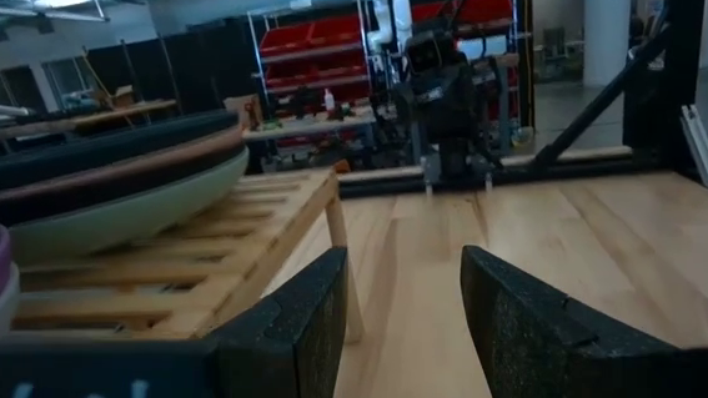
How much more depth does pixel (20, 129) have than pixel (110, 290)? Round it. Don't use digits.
three hundred thirty-seven centimetres
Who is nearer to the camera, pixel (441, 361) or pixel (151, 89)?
pixel (441, 361)
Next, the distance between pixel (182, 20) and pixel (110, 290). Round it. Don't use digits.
five hundred forty-six centimetres
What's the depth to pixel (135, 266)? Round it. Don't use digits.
twenty-one centimetres
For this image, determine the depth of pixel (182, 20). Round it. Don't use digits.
four hundred eighty-three centimetres
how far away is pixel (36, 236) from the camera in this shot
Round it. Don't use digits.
twenty centimetres
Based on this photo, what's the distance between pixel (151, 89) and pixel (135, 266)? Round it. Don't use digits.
five hundred thirty-six centimetres
